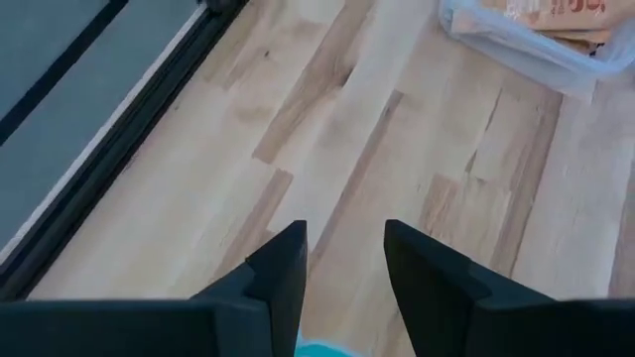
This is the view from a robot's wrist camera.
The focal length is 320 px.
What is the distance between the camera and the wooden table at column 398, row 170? 0.290 m
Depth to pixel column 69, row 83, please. 1.287 m
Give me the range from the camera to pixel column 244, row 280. 0.065 m
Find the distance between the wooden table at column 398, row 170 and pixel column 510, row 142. 0.108 m
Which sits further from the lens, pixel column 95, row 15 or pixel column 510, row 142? pixel column 95, row 15
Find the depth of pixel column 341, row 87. 0.315 m
